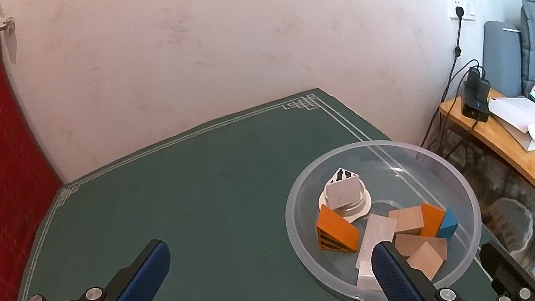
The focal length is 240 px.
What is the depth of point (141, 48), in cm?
44.1
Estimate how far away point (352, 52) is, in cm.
54.3
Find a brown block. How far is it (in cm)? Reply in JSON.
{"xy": [410, 221], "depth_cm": 22.2}
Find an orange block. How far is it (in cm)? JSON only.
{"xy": [335, 234], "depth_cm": 23.0}
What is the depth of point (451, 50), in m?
0.57
